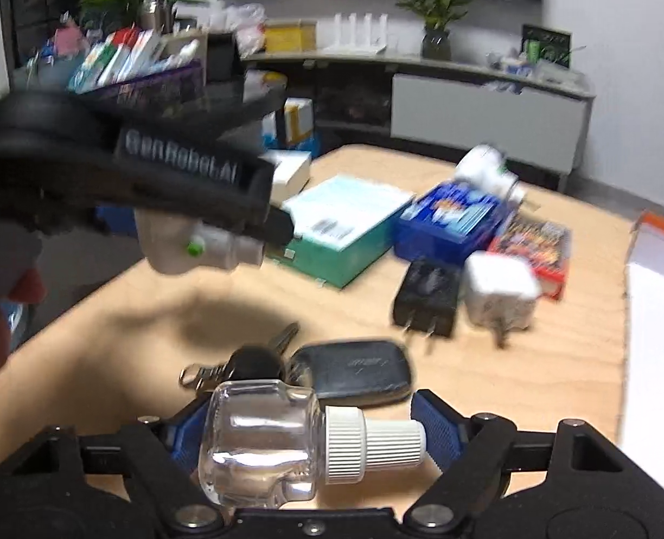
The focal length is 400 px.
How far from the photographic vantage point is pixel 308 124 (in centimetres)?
128.8

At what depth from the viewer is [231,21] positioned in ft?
4.363

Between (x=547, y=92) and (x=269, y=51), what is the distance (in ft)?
3.445

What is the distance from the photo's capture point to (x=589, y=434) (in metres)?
0.073

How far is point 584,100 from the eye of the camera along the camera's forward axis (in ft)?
3.086

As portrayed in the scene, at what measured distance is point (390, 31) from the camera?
1408 mm

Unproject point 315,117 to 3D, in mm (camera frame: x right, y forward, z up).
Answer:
(-57, 1429, 567)

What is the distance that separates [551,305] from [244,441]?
0.229 meters

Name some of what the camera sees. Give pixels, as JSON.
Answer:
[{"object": "clear glass bottle", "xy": [257, 442]}]

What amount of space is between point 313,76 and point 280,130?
33.4 cm

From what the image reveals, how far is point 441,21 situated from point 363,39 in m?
0.381

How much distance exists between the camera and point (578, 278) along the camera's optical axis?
0.273 meters

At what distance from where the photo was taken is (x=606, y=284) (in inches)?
10.56

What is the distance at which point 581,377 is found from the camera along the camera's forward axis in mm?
194

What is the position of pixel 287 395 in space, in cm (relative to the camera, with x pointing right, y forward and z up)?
(-1.3, 11.5, -3.7)

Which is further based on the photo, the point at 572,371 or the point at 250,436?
the point at 572,371

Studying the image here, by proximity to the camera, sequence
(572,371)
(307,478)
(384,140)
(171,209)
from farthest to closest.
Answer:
(384,140), (572,371), (171,209), (307,478)

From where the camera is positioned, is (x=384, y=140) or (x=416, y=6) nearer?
(x=416, y=6)
